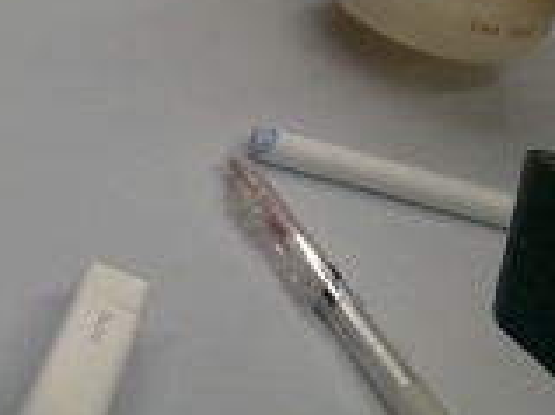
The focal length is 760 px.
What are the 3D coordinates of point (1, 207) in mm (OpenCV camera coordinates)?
(-86, 0, 226)

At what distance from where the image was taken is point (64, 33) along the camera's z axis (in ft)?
0.986

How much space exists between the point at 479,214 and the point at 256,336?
0.356 feet

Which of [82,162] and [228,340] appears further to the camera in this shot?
[82,162]

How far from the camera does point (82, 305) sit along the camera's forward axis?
190 millimetres

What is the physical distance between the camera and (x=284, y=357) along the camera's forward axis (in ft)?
0.750

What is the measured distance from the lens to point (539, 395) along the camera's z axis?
254mm

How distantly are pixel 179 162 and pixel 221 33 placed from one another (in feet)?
0.304

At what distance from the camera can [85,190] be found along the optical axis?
0.803 ft

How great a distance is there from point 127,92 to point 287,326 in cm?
11.1

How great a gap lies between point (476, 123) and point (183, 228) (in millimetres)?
160

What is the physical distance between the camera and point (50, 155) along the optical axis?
250 millimetres

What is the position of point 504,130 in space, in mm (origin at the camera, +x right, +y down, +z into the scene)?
(94, -34, 355)

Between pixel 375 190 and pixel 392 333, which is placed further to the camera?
pixel 375 190

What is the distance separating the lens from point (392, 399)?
22.7 cm

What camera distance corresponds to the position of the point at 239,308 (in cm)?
23.4

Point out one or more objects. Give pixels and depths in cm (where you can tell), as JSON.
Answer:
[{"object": "thin white stick", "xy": [385, 176], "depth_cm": 28.9}, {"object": "clear pen", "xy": [375, 364]}]

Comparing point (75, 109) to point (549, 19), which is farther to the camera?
point (549, 19)
